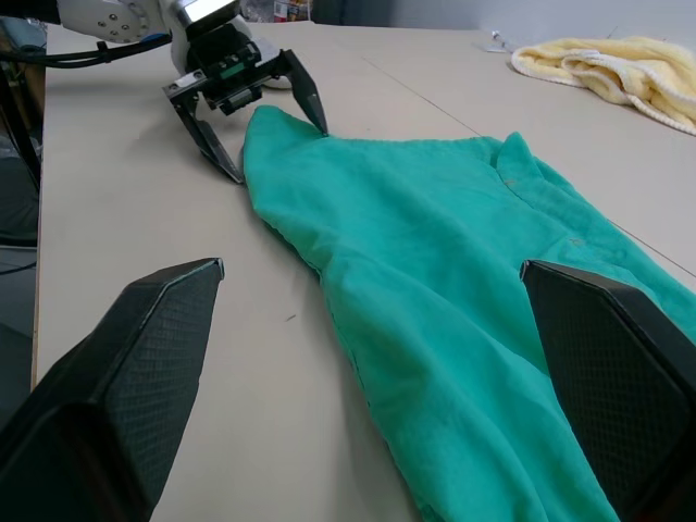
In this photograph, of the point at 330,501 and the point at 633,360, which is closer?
the point at 633,360

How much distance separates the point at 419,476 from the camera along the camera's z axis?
0.138 metres

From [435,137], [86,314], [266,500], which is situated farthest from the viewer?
[435,137]

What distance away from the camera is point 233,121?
379 millimetres

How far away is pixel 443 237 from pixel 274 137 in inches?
6.14

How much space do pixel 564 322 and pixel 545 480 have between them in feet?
0.324

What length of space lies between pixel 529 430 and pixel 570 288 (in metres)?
0.099

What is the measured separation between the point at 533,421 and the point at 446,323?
1.98 inches

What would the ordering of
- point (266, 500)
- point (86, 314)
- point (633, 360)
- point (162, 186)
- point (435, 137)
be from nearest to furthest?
point (633, 360), point (266, 500), point (86, 314), point (162, 186), point (435, 137)

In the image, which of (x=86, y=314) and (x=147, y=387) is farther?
(x=86, y=314)

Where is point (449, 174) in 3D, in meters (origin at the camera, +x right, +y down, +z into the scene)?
(0.081, -0.067, 0.348)

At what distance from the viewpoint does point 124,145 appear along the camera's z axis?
12.80 inches

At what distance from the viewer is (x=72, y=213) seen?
25.5 centimetres

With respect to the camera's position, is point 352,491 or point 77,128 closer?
point 352,491

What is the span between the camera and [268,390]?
0.592 ft

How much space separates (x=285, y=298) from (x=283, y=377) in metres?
0.050

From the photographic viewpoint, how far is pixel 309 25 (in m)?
0.741

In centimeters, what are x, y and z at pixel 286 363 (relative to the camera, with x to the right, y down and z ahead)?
(-2.8, 4.8, 19.3)

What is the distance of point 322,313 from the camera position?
8.68 inches

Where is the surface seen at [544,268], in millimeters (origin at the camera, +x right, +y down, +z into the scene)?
(43, 2, 94)

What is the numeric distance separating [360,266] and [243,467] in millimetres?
97

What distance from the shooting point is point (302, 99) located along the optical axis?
32.6 centimetres

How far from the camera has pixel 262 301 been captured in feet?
0.723
